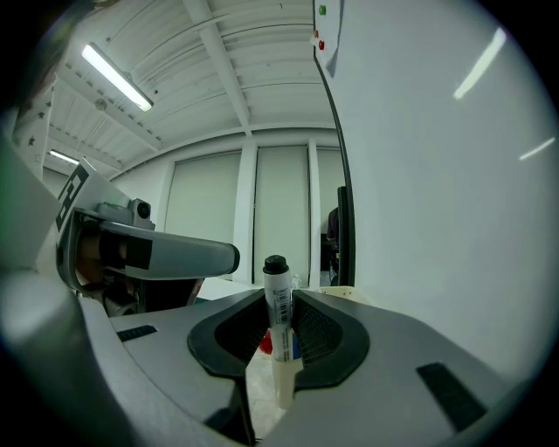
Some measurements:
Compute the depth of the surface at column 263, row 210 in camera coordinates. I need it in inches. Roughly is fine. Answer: 74 inches
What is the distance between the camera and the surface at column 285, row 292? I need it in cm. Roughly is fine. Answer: 8 centimetres
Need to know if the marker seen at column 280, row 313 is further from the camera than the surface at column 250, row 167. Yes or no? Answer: no
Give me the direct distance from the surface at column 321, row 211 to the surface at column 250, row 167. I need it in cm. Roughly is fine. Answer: 122 centimetres
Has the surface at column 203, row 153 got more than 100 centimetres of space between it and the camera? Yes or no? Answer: yes
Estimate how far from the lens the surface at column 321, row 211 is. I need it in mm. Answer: 1802 millimetres
